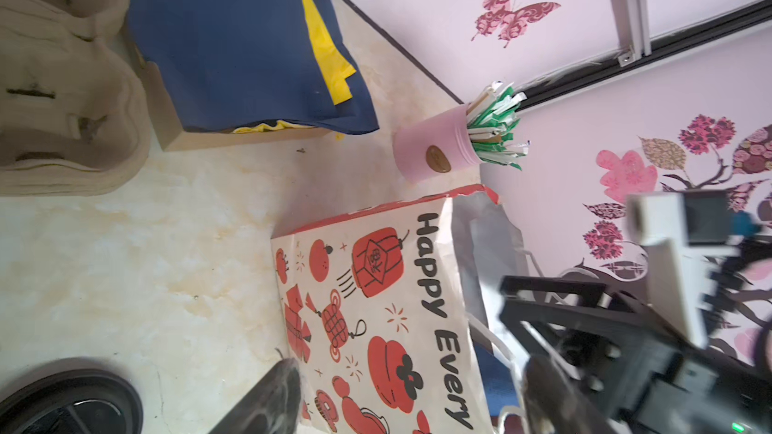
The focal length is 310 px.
Prompt: I'm trying to aim at the loose black lid at pixel column 52, row 430 — tell me the sideways and up/down shift. Use cm.
Response: 23.6 centimeters left; 13.4 centimeters down

Prompt: Still short of the loose black lid at pixel column 52, row 430 after the jaws advance 2.5 centimeters straight ahead? (Y/N)
Response: Y

